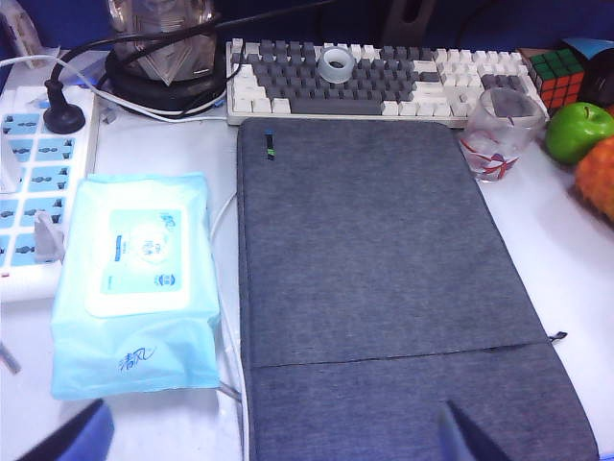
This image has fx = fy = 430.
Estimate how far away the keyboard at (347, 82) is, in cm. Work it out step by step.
Real span ≈ 43.0 cm
Edges: (229, 81), (534, 85)
Apparent span = √((534 - 229)² + (85 - 81)²) = 305 px
Depth = focal length × real span / apparent span = 430 × 43.0 / 305 = 60.6 cm
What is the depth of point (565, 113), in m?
0.58
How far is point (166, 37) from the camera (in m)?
0.49
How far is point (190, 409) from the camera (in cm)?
34.1
